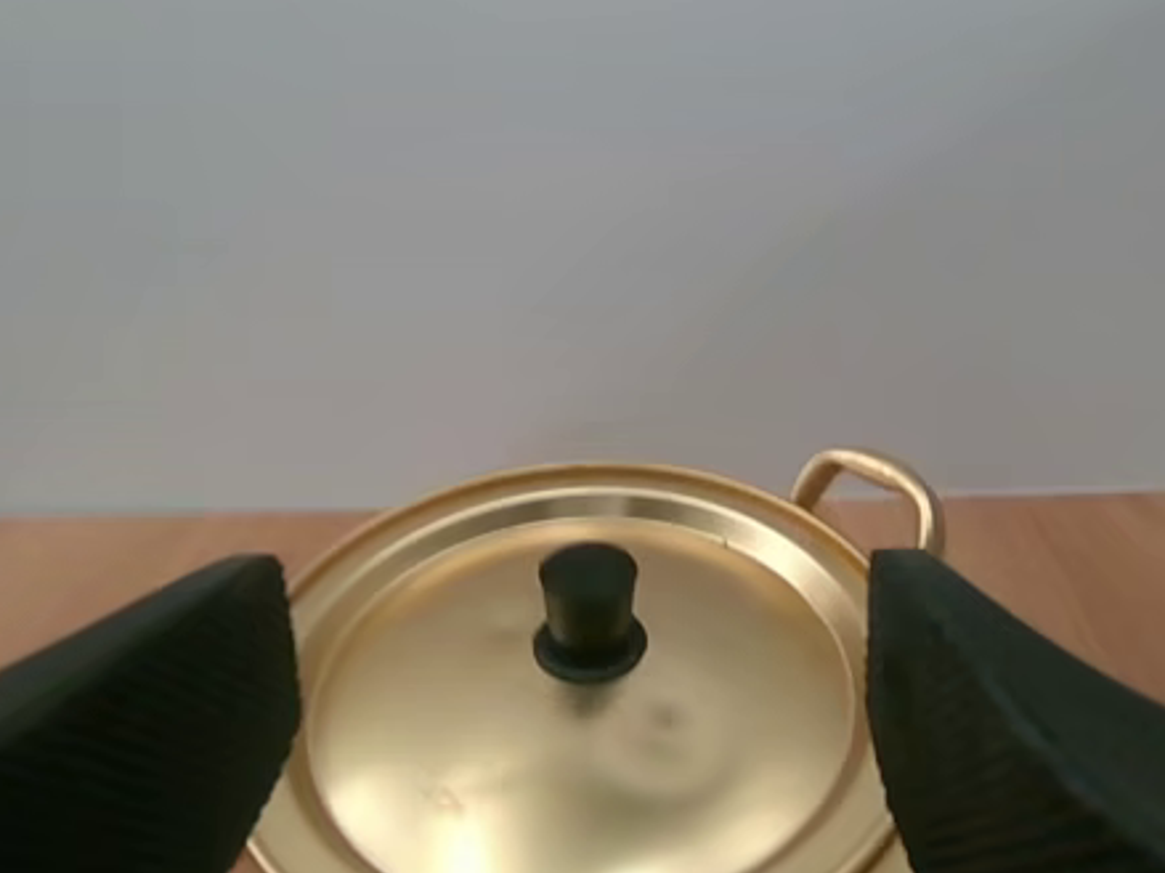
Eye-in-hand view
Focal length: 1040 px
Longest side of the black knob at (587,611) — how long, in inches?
1.3
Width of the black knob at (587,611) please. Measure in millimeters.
20
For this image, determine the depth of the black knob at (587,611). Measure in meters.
0.234
